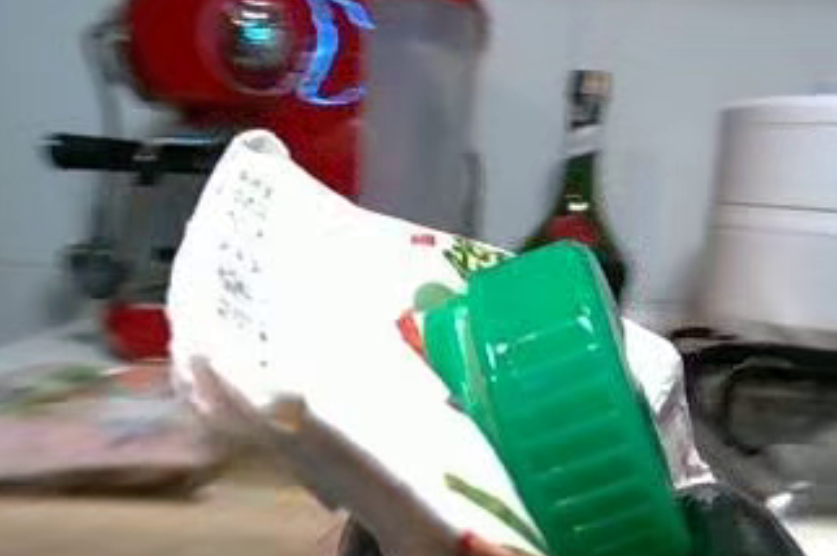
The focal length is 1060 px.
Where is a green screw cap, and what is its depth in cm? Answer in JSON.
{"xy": [526, 346], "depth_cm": 7.4}
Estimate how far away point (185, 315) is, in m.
0.07
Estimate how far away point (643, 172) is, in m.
0.93
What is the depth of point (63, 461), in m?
0.42
